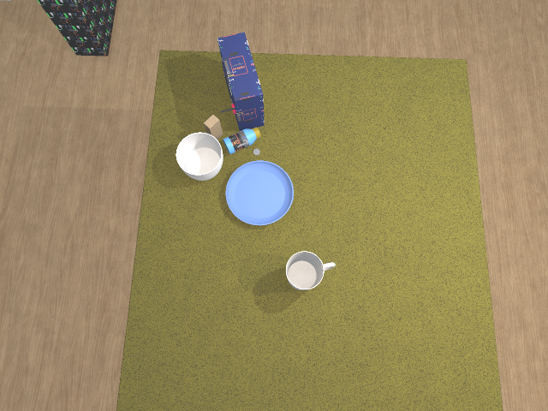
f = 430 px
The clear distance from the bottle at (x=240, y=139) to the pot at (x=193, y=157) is 0.018 m.
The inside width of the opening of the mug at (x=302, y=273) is 0.087 m.
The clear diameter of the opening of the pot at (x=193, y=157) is 0.116 m.
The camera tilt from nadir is 16°.
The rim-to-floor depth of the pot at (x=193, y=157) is 0.071 m.
